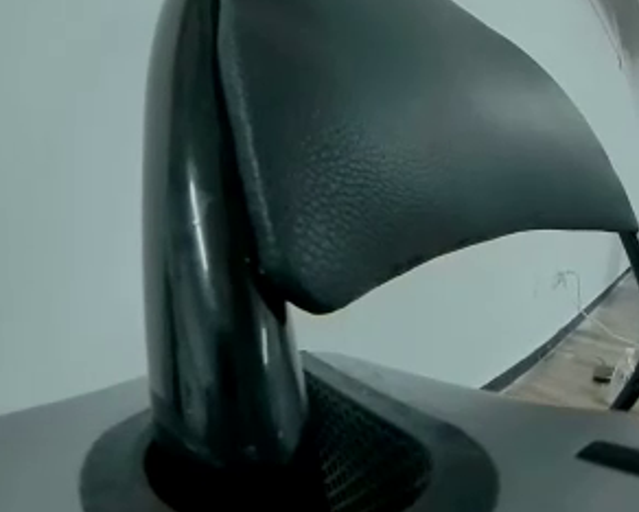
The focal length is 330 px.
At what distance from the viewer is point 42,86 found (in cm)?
25.8

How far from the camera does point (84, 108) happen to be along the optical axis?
293 mm

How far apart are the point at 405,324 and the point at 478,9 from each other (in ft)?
2.79

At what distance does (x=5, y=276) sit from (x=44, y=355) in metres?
0.10

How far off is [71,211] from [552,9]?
192.7 cm

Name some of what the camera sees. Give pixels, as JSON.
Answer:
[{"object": "black frame tube", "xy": [217, 294]}]

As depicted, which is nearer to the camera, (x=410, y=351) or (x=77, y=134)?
(x=77, y=134)

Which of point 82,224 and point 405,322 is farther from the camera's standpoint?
point 405,322

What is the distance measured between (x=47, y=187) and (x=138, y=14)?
9.51 inches

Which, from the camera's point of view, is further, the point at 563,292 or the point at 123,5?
the point at 563,292

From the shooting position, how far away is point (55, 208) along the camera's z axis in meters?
0.30

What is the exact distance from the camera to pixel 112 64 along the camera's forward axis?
298 millimetres

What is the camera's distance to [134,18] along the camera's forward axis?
0.971 ft

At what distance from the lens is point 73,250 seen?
32.5cm

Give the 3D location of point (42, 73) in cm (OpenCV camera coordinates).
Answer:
(-30.7, -19.4, 25.3)

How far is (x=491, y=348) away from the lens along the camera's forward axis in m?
1.02

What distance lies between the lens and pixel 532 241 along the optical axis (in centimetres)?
108.2

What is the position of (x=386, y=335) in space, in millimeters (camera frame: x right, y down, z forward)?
(136, 163, 680)
